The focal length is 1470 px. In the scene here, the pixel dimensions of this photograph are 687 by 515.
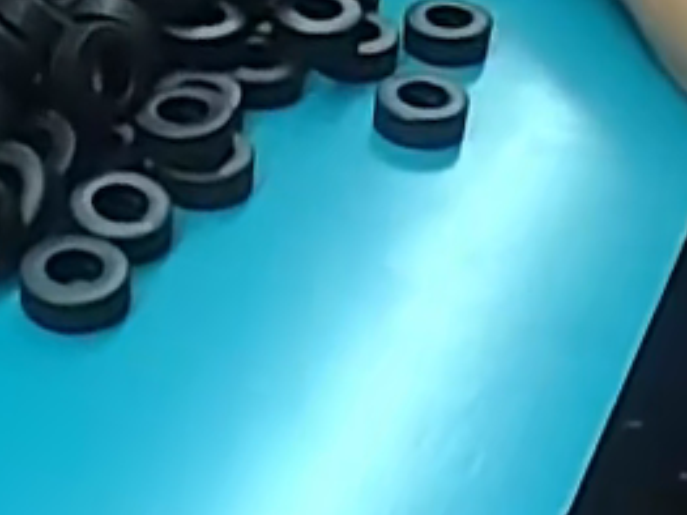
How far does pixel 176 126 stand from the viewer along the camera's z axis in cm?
57.8

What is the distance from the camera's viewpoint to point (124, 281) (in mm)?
515

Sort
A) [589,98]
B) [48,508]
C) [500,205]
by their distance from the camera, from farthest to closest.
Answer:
[589,98] → [500,205] → [48,508]

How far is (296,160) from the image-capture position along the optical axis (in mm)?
607

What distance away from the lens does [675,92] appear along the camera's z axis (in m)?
0.686

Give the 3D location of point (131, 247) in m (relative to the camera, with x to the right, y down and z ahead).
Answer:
(-0.078, -0.004, 0.536)

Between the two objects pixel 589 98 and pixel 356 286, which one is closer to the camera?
pixel 356 286

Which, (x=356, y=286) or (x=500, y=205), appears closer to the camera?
(x=356, y=286)

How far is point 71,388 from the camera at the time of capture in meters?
0.477

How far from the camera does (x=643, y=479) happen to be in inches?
33.67

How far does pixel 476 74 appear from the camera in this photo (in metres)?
0.676

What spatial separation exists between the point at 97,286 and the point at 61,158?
68 mm

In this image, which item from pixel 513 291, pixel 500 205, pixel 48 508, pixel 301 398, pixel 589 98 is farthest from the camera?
pixel 589 98

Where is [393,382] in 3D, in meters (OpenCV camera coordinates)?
(0.017, 0.043, 0.504)

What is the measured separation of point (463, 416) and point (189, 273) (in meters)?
0.116

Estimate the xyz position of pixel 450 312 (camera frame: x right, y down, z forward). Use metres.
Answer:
(0.039, 0.020, 0.535)

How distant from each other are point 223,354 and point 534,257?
134 millimetres

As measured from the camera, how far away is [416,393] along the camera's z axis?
50.0 centimetres

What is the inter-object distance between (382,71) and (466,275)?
0.505ft

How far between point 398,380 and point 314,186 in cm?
11.7

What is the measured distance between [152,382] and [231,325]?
42 millimetres

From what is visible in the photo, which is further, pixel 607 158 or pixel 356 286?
pixel 607 158

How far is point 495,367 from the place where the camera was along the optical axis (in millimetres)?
512
